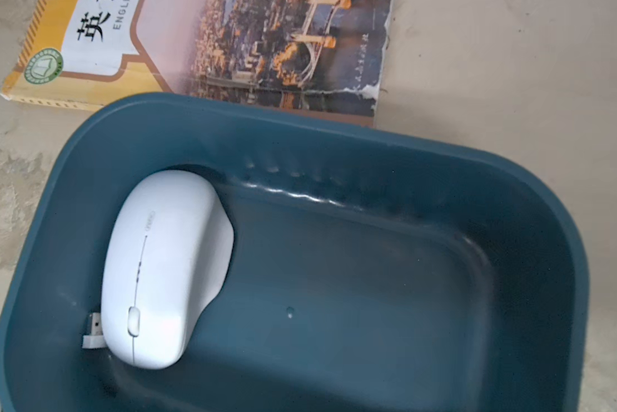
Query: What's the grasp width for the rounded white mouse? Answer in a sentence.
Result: The width across the rounded white mouse works out to 6.7 cm.
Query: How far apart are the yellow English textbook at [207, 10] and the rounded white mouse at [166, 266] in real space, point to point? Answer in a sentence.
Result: The 3D distance between the yellow English textbook and the rounded white mouse comes to 16.9 cm.
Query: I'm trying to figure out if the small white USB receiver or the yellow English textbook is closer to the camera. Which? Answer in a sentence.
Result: Looking at the small white USB receiver and the yellow English textbook, what sits nearer the lens is the small white USB receiver.
